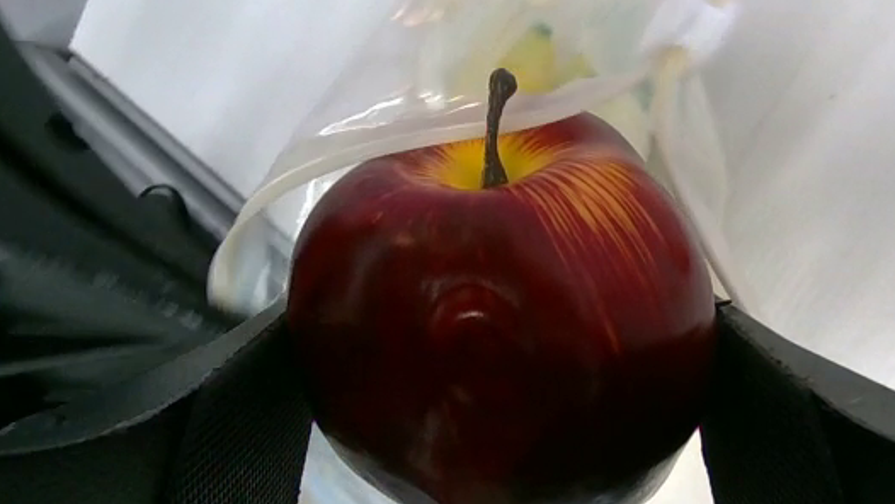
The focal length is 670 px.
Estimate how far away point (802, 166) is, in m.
0.32
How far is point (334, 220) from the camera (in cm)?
12.4
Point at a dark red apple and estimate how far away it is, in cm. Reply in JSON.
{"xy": [501, 300], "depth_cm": 10.8}
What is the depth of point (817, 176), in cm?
31.7
